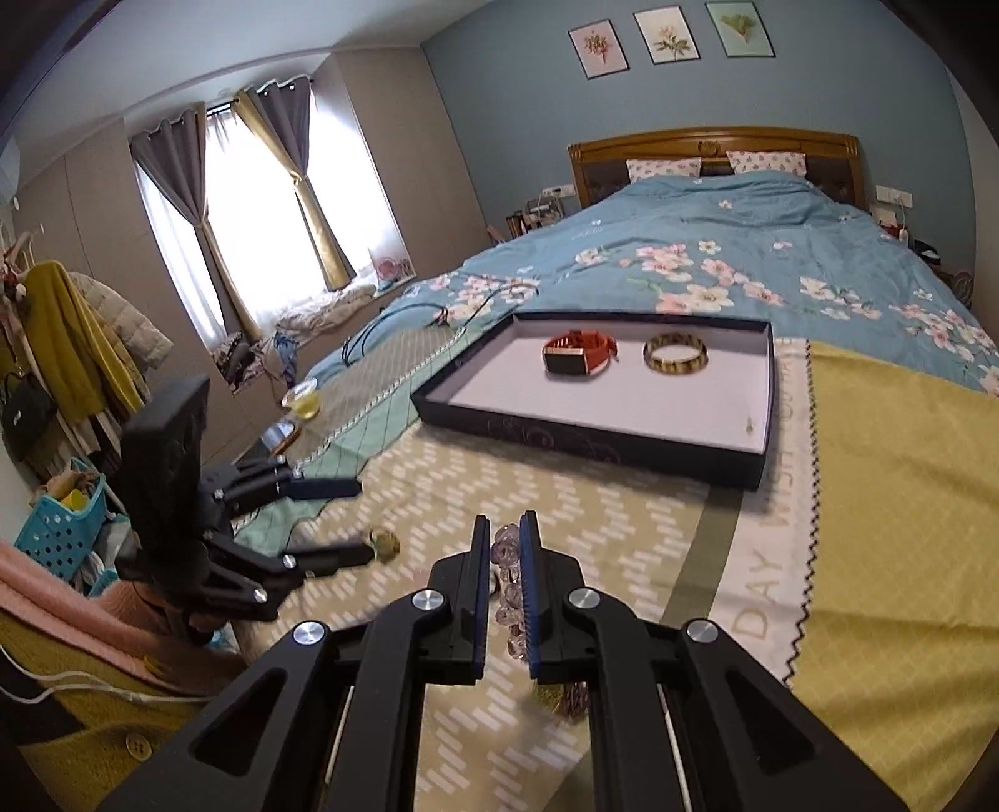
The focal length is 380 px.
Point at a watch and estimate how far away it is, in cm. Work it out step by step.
Position in the image: (577, 350)
Edges: (542, 353), (616, 353)
Span in pixels = 616 - 542 = 74 px
Real span ≈ 7.2 cm
Depth = focal length × real span / span in pixels = 380 × 7.2 / 74 = 37.0 cm
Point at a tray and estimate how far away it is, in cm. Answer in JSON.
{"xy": [625, 415], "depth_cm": 29.2}
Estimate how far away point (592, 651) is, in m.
0.069
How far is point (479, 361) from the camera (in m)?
0.424
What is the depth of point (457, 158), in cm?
247.5
